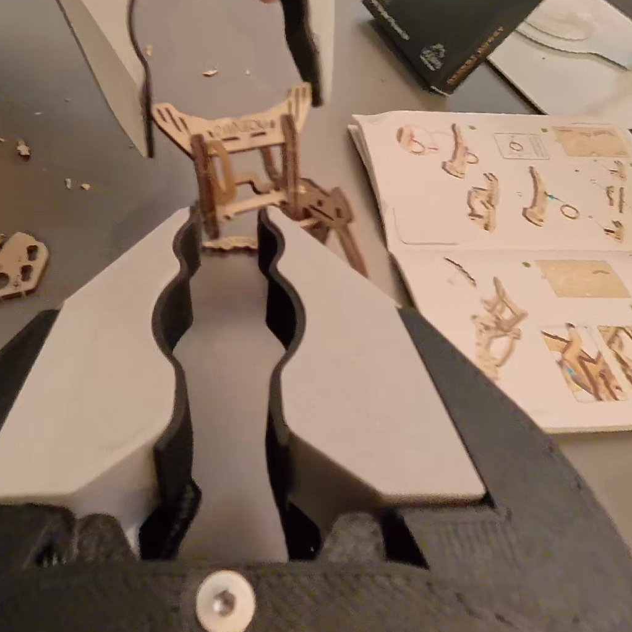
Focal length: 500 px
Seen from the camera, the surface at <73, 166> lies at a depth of 21.4 centimetres.
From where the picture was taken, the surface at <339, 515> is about 7.5 centimetres away.
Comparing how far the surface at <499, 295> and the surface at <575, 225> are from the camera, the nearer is the surface at <499, 295>.
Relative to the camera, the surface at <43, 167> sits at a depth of 20.8 centimetres.
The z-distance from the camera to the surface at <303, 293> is 10.0 centimetres.
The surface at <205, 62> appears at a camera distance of 27.5 centimetres.
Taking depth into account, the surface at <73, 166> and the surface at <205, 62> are 11.2 centimetres apart.
